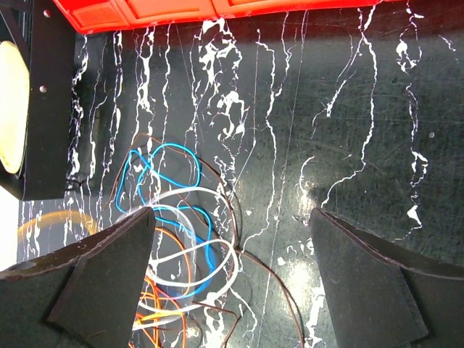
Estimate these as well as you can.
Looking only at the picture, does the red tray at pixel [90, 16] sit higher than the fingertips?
yes
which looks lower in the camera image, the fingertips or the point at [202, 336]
the point at [202, 336]
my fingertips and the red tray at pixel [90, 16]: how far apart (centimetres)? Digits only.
31.7
